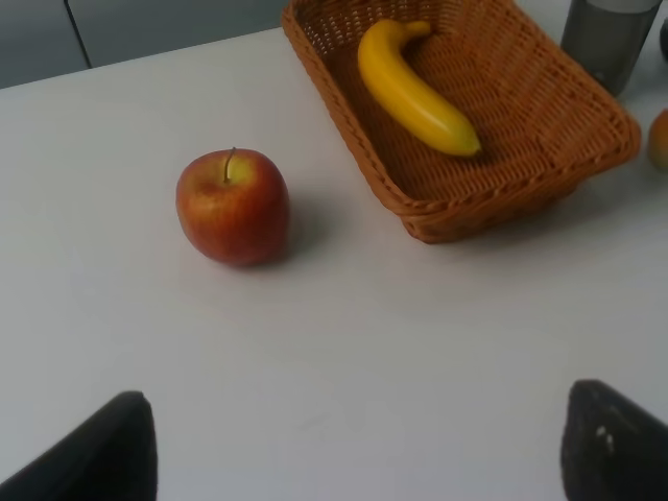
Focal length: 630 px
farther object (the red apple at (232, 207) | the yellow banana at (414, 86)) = The yellow banana
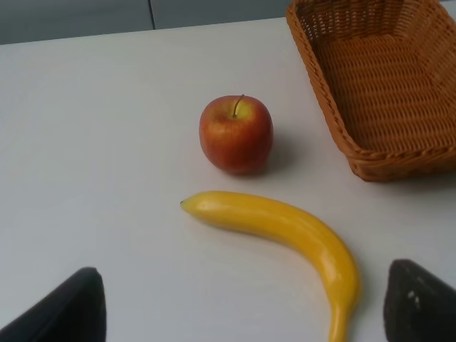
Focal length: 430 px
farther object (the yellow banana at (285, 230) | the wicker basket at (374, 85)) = The wicker basket
